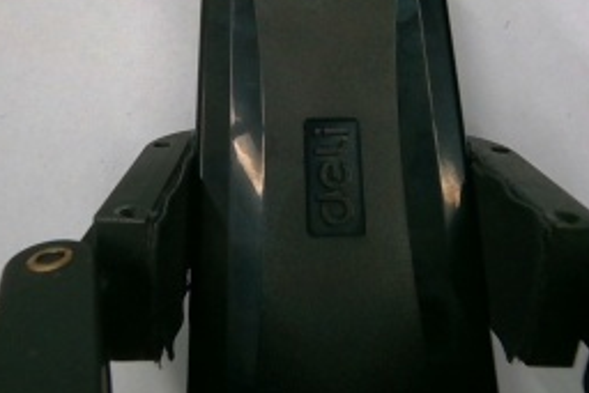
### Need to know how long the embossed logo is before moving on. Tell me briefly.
1.8 centimetres.

